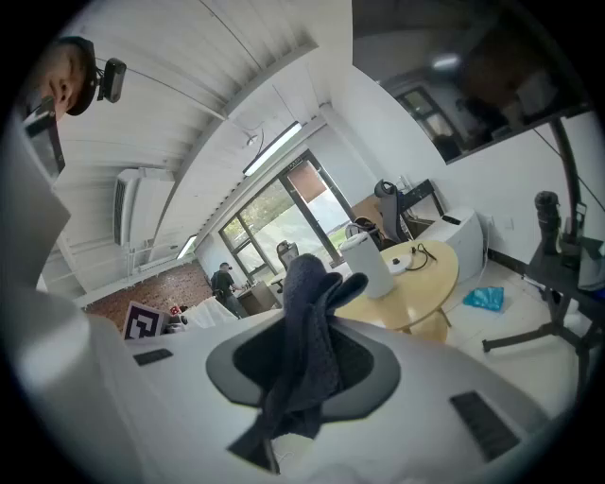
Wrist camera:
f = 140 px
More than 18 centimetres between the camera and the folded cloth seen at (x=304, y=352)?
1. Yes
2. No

2

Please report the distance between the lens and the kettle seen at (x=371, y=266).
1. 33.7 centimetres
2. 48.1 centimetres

2

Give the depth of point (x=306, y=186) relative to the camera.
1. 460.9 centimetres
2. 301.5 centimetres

2

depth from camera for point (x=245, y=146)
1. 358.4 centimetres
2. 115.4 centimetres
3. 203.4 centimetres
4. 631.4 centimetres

3

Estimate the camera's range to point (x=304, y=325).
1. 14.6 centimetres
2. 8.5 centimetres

2

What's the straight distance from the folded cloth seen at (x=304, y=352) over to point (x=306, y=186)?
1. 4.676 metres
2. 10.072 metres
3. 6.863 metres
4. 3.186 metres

4

